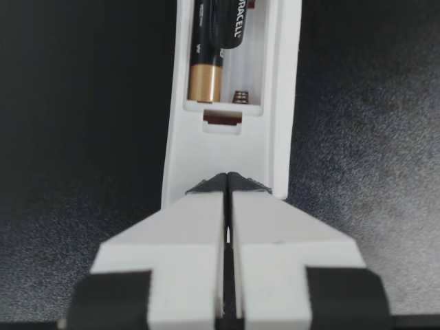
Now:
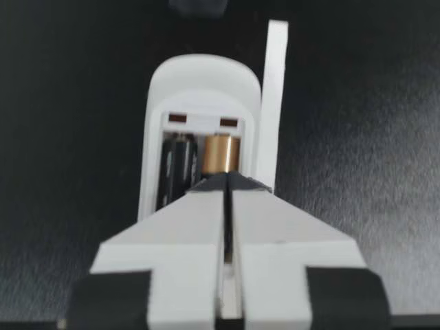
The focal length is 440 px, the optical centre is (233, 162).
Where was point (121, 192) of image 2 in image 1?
[156, 52]
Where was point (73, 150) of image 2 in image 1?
[112, 14]
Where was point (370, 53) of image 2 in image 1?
out of view
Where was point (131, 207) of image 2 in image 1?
[166, 66]
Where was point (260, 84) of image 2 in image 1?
out of view
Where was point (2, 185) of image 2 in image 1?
[47, 47]
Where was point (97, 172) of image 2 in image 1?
[133, 34]
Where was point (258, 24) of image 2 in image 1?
out of view
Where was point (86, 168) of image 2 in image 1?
[123, 30]
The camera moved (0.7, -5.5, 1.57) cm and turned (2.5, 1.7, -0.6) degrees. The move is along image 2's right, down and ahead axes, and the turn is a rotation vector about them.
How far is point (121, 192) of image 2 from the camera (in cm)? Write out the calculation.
In image 1: (156, 52)
Lens distortion: small
With the camera's turn undone = (156, 52) rotated by (-2.5, -1.7, 0.6) degrees = (144, 71)
Disparity in y = 71 - 192 = -121 px
Pixels from centre = 71 - 162 = -91 px
Depth = (focal length * move down - pixels from centre * move ahead) / disparity = (440 * (-5.5) - (-91) * 1.57) / (-121) = (-2420 - (-142.87)) / (-121) = -2277.13 / (-121) = 18.8 cm
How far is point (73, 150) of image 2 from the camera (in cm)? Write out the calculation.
In image 1: (112, 14)
Lens distortion: small
With the camera's turn undone = (112, 14) rotated by (-2.5, -1.7, 0.6) degrees = (101, 33)
Disparity in y = 33 - 150 = -117 px
Pixels from centre = 33 - 162 = -129 px
Depth = (focal length * move down - pixels from centre * move ahead) / disparity = (440 * (-5.5) - (-129) * 1.57) / (-117) = (-2420 - (-202.53)) / (-117) = -2217.47 / (-117) = 19.0 cm
